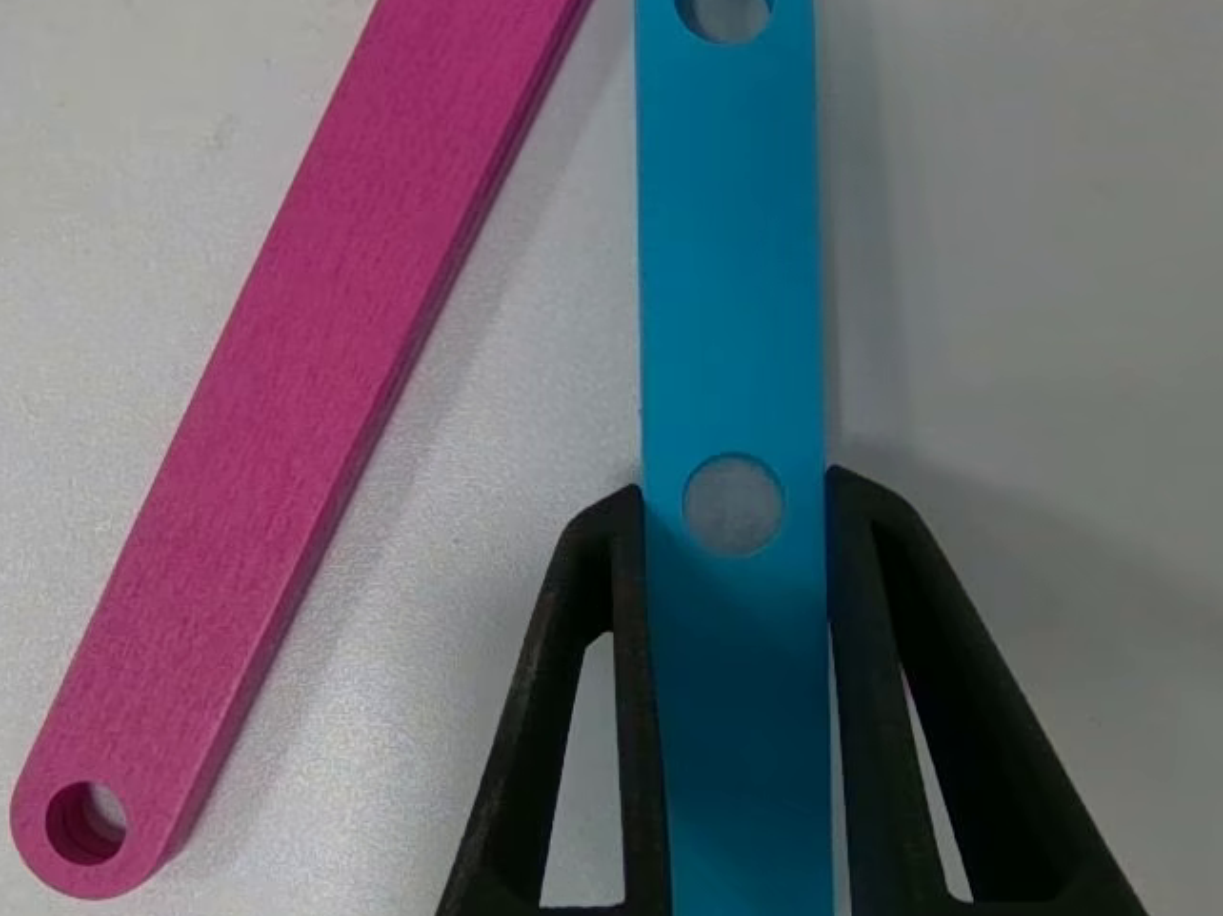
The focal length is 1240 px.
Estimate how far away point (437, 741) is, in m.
0.137
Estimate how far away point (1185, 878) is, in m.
0.133
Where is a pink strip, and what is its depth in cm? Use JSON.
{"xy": [324, 374], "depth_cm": 12.9}
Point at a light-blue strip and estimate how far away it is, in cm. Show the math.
Location: (734, 355)
Edges: (647, 517), (824, 514)
Span in the image = √((824 − 647)² + (517 − 514)²) = 177 px
Real span ≈ 1.8 cm
Depth = focal length × real span / span in the image = 1240 × 1.8 / 177 = 12.6 cm
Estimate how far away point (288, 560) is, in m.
0.130
